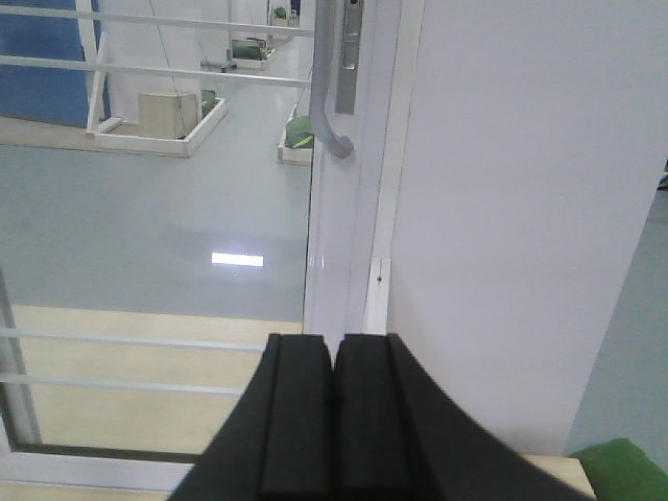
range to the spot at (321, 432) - 8.1 cm.
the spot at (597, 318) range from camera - 86.0 cm.
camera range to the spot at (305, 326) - 92.3 cm.
